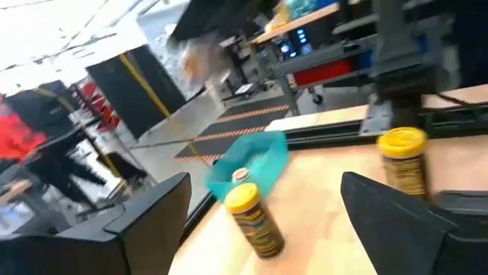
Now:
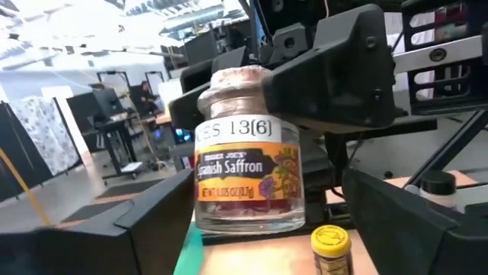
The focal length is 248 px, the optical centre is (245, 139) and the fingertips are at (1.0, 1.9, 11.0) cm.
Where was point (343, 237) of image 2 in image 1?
[418, 139]
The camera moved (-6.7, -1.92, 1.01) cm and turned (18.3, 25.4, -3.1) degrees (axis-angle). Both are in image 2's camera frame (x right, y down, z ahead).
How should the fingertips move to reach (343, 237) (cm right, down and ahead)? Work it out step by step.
In image 1: (418, 139)
Lens distortion: small
Corrected for the turn = (418, 139) rotated by (-18.3, -25.4, 3.1) degrees = (288, 221)
Parallax in x = 288 - 343 = -55 px
Pixels from centre = 288 - 245 = 43 px
Depth = (focal length · move right - pixels from centre · move ahead) / parallax = (248 · (-6.7) - 43 · 1.01) / (-55) = (-1661.6 - 43.43) / (-55) = -1705.03 / (-55) = 31.0 cm
Right of the camera = (x - centre x) · depth / focal length = (343 - 245) · 31.0 / 248 = 12.2 cm
Down from the camera = (y - centre y) · depth / focal length = (237 - 139) · 31.0 / 248 = 12.2 cm
From the fingertips = (right, down, depth) - fingertips = (12.2, 12.2, 31.0) - (1.0, 1.9, 11.0) = (11.2, 10.3, 20.0) cm
Between the fingers? no
